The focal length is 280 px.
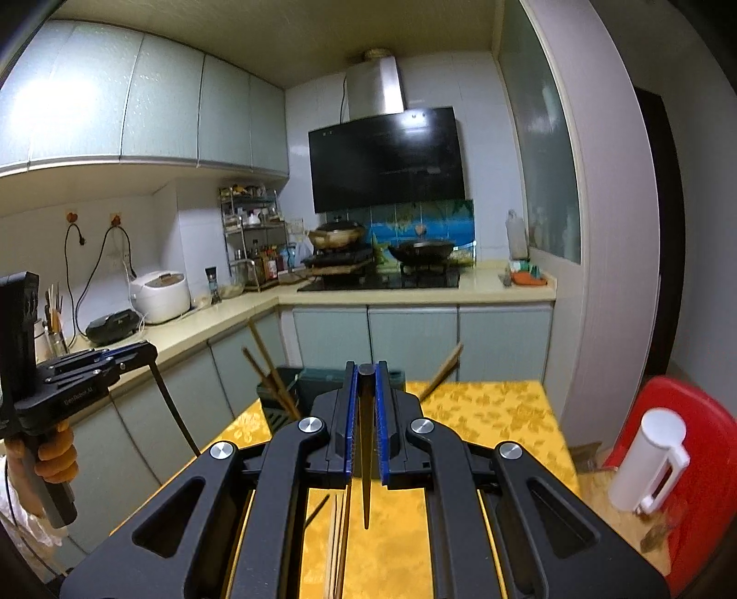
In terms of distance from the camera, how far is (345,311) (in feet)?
3.918

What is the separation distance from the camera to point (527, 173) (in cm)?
118.0

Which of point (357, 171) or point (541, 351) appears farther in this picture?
point (357, 171)

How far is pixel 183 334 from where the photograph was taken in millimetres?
843

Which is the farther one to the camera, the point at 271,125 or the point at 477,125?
the point at 271,125

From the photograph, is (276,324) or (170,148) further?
(276,324)

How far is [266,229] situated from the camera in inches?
62.84

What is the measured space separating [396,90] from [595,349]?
5.099 feet

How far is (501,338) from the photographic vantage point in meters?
1.010

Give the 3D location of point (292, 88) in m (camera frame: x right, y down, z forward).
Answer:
(-0.508, -1.491, 1.515)

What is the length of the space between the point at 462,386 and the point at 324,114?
5.674 feet

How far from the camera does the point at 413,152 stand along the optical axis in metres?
1.317

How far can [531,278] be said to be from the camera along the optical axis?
1005 millimetres

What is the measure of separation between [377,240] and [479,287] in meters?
0.744

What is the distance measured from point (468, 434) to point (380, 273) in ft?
3.734

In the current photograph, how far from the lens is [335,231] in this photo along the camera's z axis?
51.85 inches

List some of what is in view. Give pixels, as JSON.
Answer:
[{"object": "white jug", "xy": [650, 466]}, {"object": "red chair", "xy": [705, 461]}]

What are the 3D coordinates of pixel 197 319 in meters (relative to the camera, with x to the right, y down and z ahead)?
(-0.695, 0.070, 1.026)
